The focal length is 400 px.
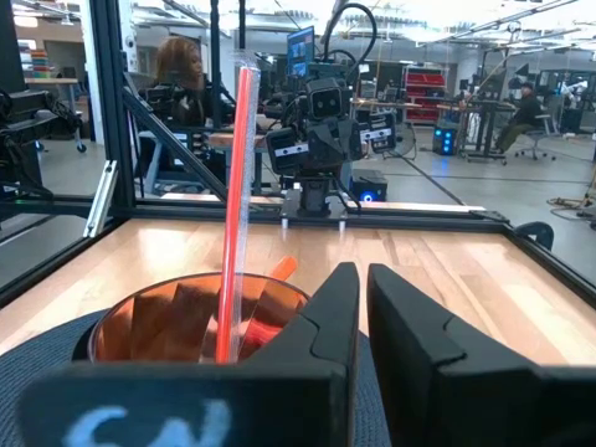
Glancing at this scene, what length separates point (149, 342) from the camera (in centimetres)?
19.1

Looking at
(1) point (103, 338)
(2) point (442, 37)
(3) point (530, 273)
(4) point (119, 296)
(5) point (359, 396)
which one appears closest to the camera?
(1) point (103, 338)

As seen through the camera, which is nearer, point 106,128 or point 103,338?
point 103,338

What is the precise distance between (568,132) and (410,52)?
2.150 metres

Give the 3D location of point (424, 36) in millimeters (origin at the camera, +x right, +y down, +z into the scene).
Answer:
(1426, -2110, 4491)

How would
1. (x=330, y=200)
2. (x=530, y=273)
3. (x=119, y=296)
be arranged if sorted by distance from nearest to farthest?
(x=119, y=296) → (x=530, y=273) → (x=330, y=200)

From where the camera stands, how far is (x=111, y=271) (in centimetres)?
58.3

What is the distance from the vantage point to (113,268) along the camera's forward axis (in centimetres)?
59.3

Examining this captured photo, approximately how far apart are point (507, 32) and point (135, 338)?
5446 millimetres

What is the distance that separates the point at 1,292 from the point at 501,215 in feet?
2.848

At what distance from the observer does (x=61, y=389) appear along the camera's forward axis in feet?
0.121

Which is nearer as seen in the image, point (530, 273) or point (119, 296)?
point (119, 296)

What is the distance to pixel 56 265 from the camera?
0.585m

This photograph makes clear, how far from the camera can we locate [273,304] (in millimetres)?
201

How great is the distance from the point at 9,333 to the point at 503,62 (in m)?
5.285

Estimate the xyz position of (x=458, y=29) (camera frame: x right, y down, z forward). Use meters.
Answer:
(1.822, -2.200, 4.475)

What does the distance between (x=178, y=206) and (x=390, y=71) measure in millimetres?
4312

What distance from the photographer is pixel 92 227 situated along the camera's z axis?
2.300 ft

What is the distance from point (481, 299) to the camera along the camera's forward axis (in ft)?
1.762

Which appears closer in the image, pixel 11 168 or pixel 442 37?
pixel 11 168

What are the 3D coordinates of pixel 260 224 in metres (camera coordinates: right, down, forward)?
(-0.073, 0.001, 0.806)

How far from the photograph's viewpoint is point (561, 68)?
4.563 metres

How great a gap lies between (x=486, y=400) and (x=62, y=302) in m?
0.550
